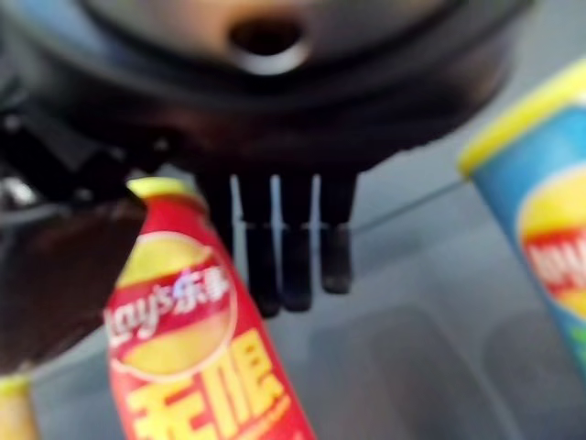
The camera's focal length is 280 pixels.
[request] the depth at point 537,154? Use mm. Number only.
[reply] 76
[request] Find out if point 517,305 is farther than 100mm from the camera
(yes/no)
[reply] yes
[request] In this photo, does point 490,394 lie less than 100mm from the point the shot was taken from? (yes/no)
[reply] no
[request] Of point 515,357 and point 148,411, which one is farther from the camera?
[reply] point 515,357
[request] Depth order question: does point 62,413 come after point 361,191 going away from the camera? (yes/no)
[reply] yes
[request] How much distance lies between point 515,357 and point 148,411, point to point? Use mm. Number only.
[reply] 211
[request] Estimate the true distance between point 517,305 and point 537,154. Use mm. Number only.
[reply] 148
